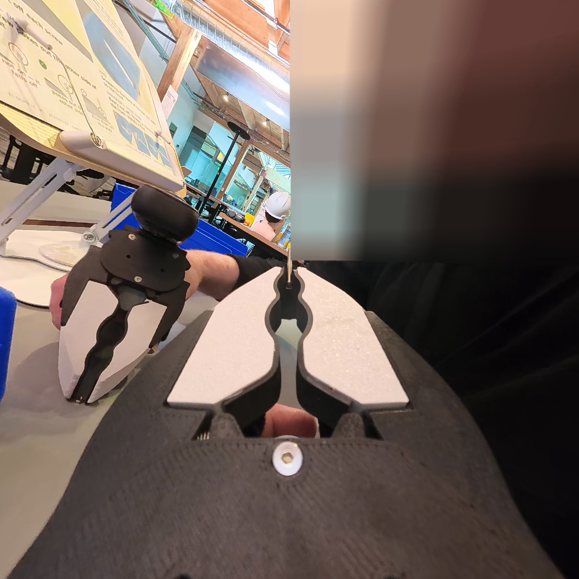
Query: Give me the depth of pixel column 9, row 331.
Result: I'd say 12.1 cm.
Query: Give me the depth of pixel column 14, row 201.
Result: I'd say 26.2 cm.
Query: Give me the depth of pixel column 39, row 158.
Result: I'd say 216.3 cm.
